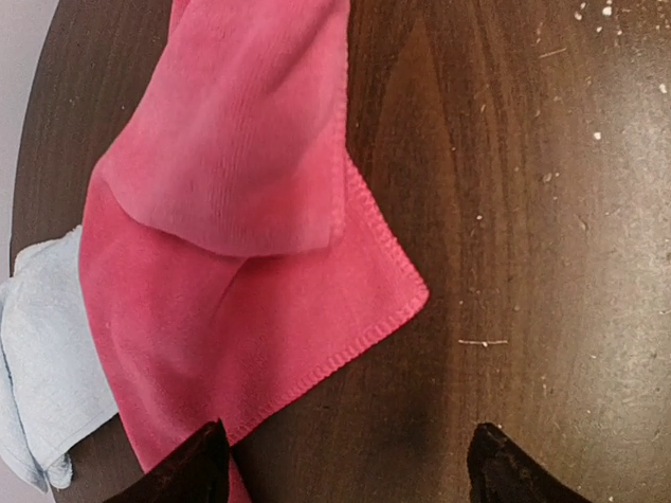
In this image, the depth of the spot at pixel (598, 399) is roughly 102 millimetres.
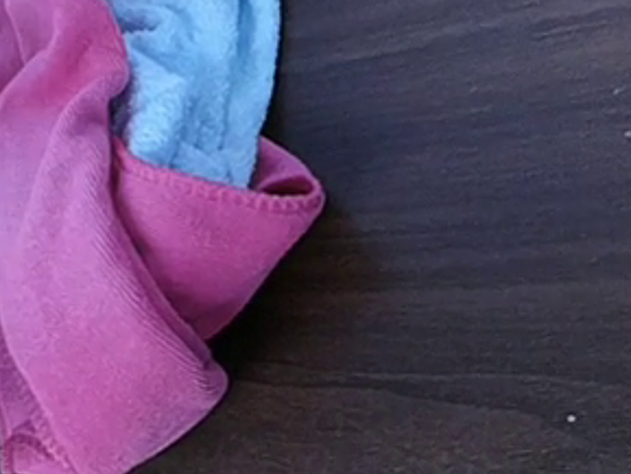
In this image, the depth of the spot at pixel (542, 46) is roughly 249 millimetres.
